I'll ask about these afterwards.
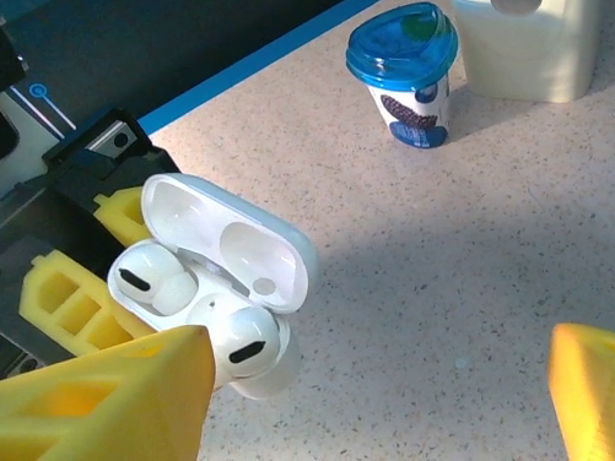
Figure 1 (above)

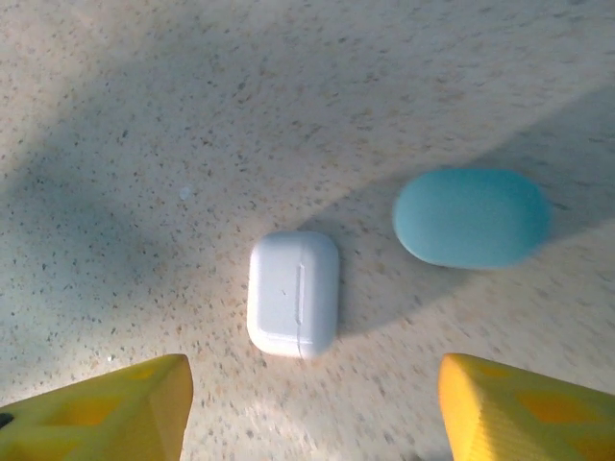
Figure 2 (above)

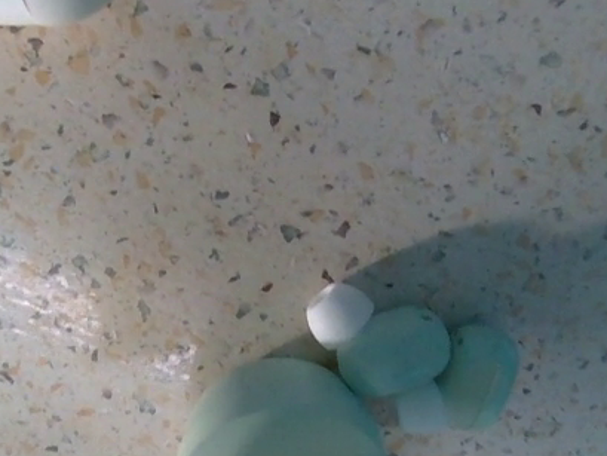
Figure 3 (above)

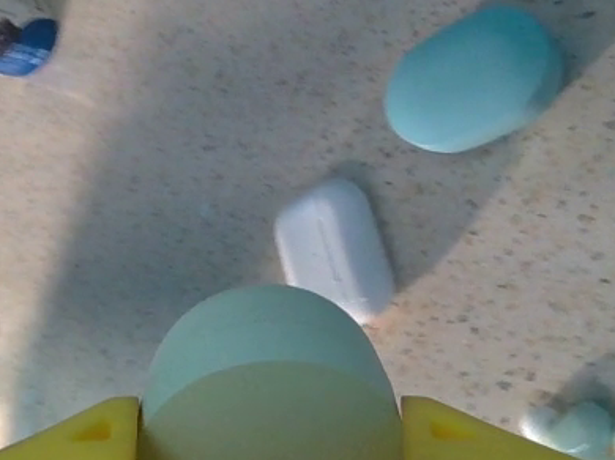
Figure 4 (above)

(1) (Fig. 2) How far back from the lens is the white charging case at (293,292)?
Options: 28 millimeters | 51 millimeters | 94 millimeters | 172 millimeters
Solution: 172 millimeters
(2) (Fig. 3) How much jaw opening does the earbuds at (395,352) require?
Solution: 19 millimeters.
